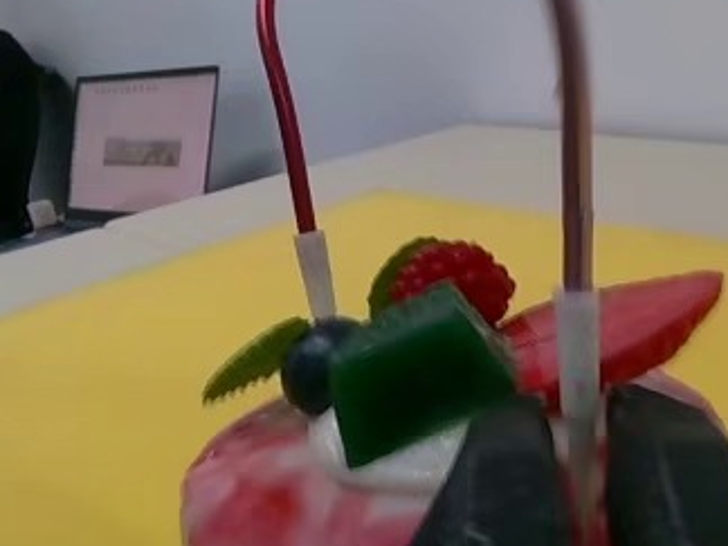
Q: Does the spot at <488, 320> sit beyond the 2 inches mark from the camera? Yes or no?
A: Yes
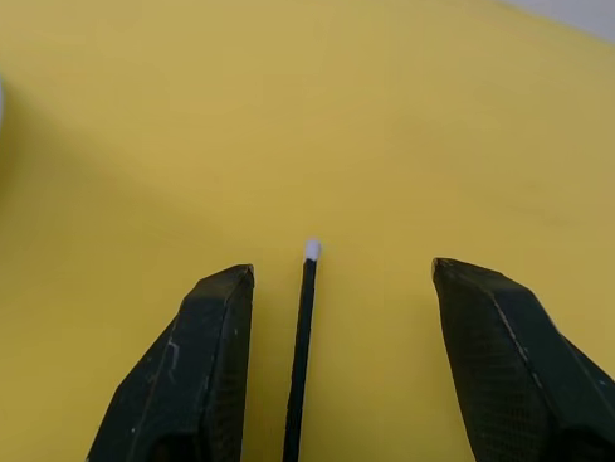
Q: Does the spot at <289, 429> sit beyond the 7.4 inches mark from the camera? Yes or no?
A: No
